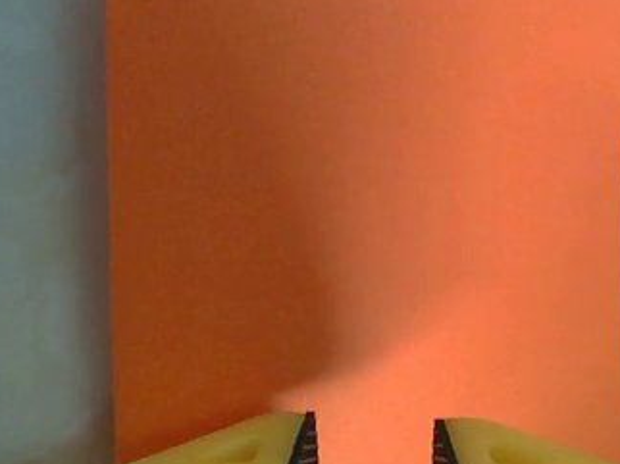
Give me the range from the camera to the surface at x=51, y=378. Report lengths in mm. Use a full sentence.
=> From the lens, the surface at x=51, y=378 is about 86 mm away.
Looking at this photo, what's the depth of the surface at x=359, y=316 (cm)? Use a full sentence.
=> The range from the camera to the surface at x=359, y=316 is 11.1 cm.
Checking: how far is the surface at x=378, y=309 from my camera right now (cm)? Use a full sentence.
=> In camera coordinates, the surface at x=378, y=309 has a depth of 11.3 cm.
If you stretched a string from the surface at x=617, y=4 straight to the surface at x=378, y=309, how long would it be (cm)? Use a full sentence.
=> The 3D distance between the surface at x=617, y=4 and the surface at x=378, y=309 comes to 7.2 cm.
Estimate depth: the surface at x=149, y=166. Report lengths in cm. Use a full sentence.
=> The camera is separated from the surface at x=149, y=166 by 8.4 cm.
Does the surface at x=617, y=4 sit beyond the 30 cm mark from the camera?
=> No
